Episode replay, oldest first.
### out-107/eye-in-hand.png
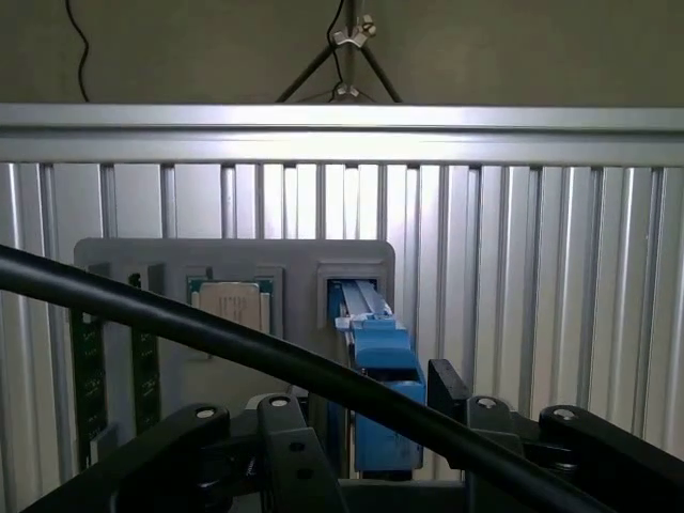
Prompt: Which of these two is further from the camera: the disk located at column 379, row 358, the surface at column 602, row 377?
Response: The surface at column 602, row 377.

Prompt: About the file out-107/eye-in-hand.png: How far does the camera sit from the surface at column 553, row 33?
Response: 1119 mm.

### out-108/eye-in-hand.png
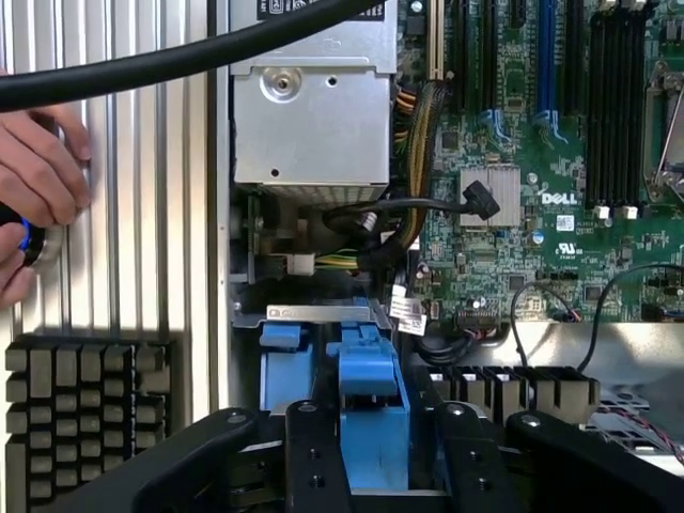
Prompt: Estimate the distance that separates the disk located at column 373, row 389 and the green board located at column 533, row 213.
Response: 255 mm.

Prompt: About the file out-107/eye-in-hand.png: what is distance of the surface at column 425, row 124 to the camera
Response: 270 mm.

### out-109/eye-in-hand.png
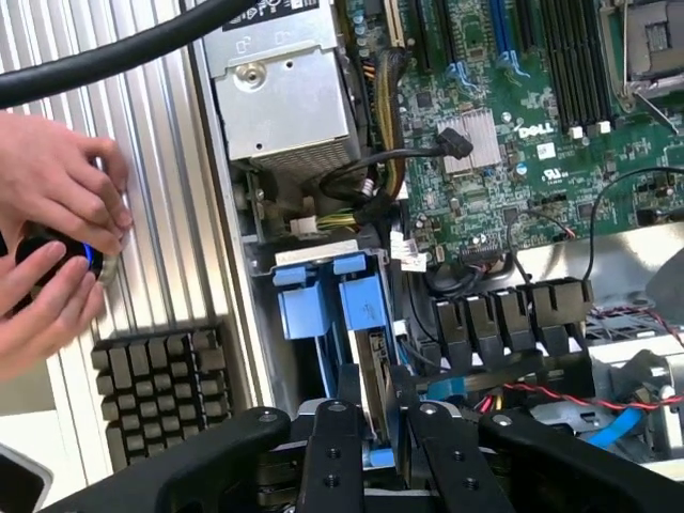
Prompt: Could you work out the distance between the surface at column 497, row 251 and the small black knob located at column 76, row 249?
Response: 372 mm.

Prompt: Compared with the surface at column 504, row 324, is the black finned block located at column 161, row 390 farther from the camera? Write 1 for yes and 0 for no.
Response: 1

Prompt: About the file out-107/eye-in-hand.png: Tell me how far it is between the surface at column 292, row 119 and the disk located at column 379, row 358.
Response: 200 mm.

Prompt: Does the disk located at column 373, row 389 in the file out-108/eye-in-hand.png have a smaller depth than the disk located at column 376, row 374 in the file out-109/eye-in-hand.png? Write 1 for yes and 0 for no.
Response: 1

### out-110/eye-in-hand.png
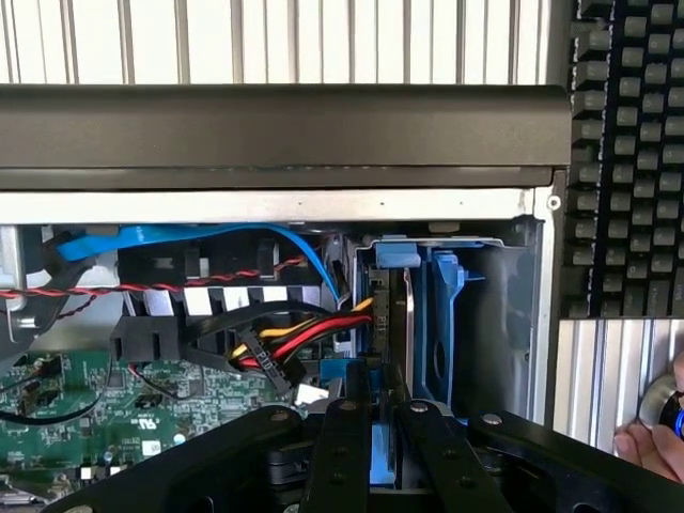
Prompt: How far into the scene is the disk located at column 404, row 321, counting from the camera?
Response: 173 mm.

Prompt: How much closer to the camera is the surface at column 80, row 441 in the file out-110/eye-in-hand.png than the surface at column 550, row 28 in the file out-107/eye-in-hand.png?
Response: 806 mm.

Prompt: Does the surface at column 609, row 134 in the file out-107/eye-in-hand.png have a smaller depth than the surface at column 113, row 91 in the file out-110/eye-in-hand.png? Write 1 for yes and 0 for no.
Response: 0

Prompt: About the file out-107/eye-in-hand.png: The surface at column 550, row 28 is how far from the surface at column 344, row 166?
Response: 1161 mm.

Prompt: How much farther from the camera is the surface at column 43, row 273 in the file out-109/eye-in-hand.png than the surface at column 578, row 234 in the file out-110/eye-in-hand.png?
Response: 47 mm.

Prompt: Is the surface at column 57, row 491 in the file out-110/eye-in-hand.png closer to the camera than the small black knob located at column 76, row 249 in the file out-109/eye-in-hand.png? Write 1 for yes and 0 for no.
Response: 1

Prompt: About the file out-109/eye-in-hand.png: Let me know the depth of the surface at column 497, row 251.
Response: 345 mm.

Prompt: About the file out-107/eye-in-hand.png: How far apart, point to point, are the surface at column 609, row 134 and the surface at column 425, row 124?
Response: 122 mm.

